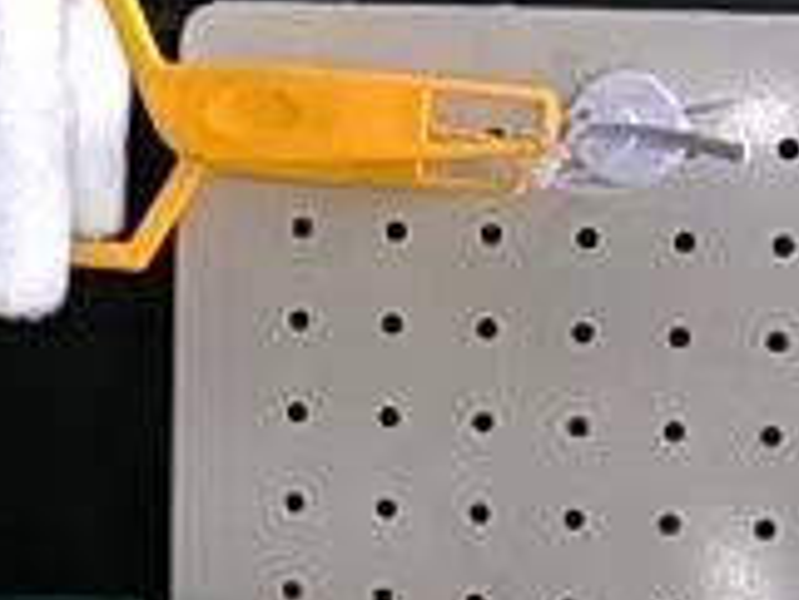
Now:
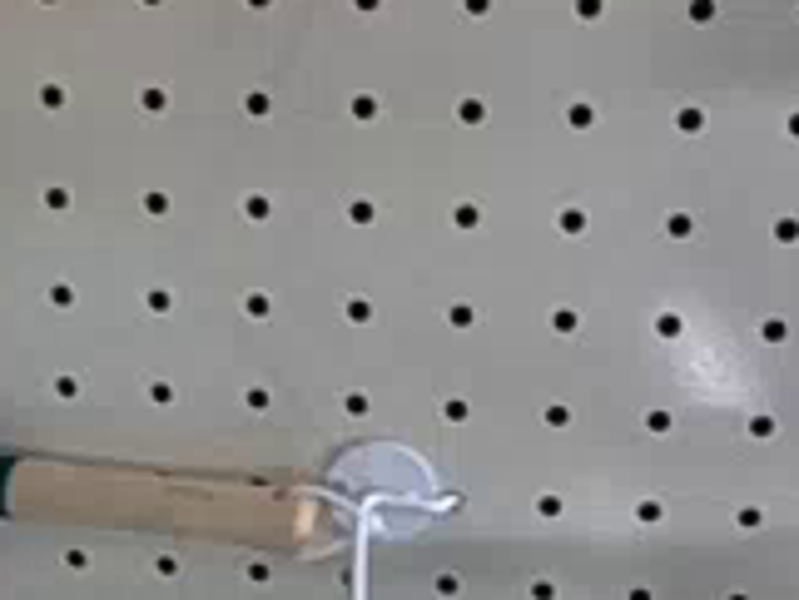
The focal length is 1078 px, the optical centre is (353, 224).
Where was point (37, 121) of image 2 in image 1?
[284, 343]
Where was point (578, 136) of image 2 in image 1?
[775, 360]
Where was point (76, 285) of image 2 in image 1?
[309, 493]
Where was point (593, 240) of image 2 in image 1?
[790, 454]
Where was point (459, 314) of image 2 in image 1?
[666, 523]
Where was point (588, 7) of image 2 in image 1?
[782, 247]
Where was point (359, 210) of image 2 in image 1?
[576, 426]
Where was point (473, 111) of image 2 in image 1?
[681, 337]
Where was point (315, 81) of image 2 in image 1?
[539, 309]
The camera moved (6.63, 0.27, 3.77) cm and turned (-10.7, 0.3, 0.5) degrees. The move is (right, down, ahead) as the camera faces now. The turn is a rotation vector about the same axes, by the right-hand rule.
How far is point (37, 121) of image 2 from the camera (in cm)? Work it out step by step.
Match in image 1: (284, 343)
Lens distortion: small
With the camera's turn undone = (284, 343) rotated by (10.7, -0.3, -0.5) degrees = (279, 142)
Shift in x = 279 - 37 = 242 px
Pixels from centre = 279 - 353 = -74 px
Depth = (focal length * move right - pixels from centre * move ahead) / shift = (1078 * 6.63 - (-74) * 3.77) / 242 = (7147.14 - (-278.98)) / 242 = 7426.12 / 242 = 30.7 cm
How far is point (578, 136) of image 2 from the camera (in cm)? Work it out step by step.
Match in image 1: (775, 360)
Lens distortion: small
With the camera's turn undone = (775, 360) rotated by (10.7, -0.3, -0.5) degrees = (766, 154)
Shift in x = 766 - 578 = 188 px
Pixels from centre = 766 - 353 = 413 px
Depth = (focal length * move right - pixels from centre * move ahead) / shift = (1078 * 6.63 - 413 * 3.77) / 188 = (7147.14 - 1557.01) / 188 = 5590.13 / 188 = 29.7 cm
